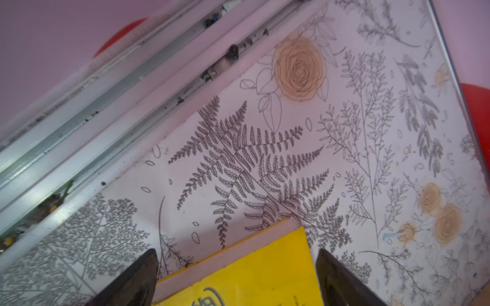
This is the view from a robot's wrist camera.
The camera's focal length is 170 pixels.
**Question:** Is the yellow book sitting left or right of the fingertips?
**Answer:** I'm going with right.

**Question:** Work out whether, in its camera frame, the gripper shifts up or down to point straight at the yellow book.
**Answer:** Head down to aim at the yellow book.

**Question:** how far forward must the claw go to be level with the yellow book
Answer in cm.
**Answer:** Still 1.2 cm.

